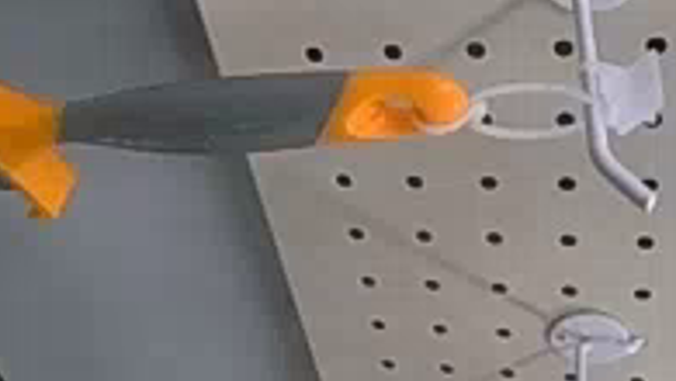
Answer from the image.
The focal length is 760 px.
From the viewpoint of this photo, the spot at column 650, row 237 is 28 cm away.
The vector from the spot at column 292, row 247 to the spot at column 643, row 358 has a length of 16 cm.
From where the picture was taken, the spot at column 369, row 53 is about 26 cm away.
